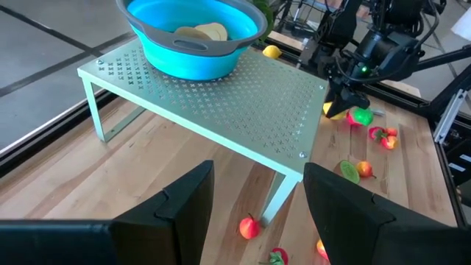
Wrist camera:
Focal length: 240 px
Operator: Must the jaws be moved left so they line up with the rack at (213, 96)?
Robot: yes
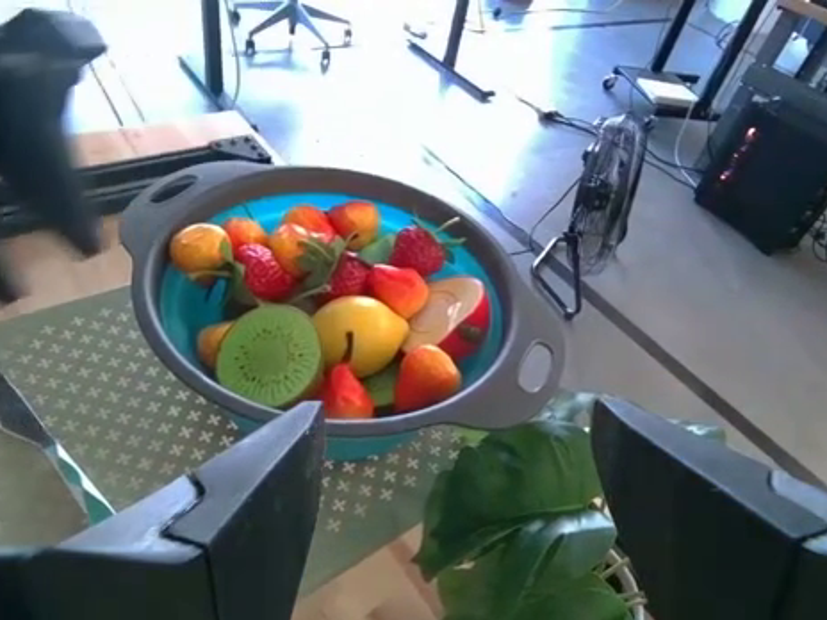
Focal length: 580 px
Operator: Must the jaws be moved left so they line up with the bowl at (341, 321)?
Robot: yes
